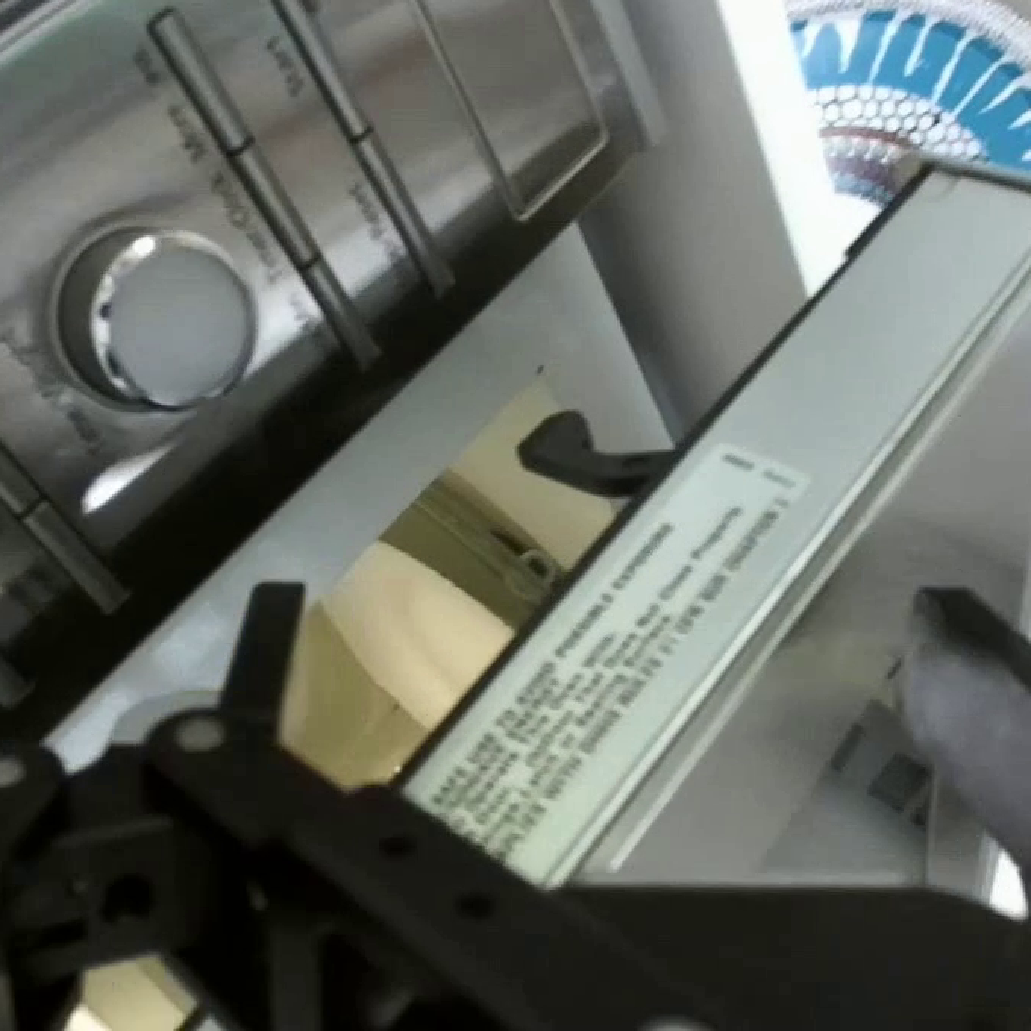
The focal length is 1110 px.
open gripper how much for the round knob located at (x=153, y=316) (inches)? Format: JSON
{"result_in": 1.2}
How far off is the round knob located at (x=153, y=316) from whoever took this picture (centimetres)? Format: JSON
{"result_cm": 16.5}
